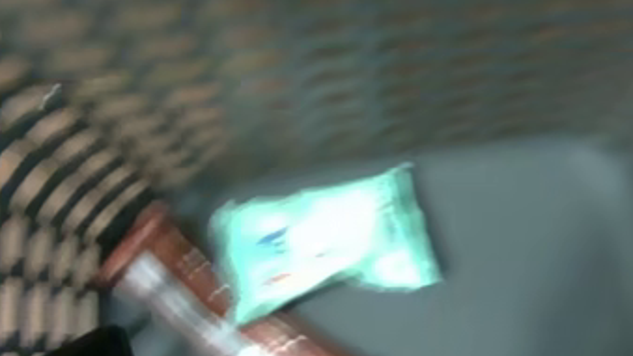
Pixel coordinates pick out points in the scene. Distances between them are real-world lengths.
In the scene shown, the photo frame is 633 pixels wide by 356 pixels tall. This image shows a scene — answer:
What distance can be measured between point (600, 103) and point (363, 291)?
0.193 m

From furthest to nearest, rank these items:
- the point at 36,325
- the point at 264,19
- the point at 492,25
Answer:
1. the point at 36,325
2. the point at 492,25
3. the point at 264,19

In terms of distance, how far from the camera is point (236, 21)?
246 millimetres

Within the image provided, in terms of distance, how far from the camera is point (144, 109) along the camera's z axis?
30.4cm

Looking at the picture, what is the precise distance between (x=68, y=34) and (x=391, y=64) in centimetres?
13.6

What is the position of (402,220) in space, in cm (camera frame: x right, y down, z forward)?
(5.7, 2.8, 39.9)

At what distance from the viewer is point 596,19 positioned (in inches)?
10.51

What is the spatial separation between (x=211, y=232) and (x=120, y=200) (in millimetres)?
59

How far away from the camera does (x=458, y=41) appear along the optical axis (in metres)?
0.278

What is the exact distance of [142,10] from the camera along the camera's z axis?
235 mm

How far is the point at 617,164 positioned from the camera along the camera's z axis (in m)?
0.392

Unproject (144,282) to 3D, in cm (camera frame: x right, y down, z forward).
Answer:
(-10.3, 6.4, 40.2)

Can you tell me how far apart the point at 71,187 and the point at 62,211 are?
0.015 m

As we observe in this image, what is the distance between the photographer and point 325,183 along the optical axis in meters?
0.406

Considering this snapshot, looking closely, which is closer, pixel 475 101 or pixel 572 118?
pixel 475 101

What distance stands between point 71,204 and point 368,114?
166 millimetres

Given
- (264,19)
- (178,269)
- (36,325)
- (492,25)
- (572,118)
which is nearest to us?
(264,19)

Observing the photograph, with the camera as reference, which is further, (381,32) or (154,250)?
(154,250)

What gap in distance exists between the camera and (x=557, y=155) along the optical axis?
0.403 meters

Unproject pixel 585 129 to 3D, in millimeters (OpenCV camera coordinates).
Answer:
(180, -32, 384)

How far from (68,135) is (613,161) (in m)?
0.332

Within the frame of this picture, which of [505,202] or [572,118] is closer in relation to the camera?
[572,118]

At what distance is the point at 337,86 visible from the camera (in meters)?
0.304
